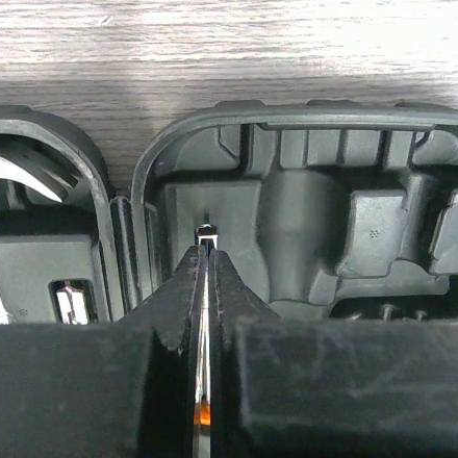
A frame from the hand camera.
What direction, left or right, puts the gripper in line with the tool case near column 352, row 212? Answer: Pretty sure it's right.
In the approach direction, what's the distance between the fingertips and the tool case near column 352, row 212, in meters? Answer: 0.011 m or so.
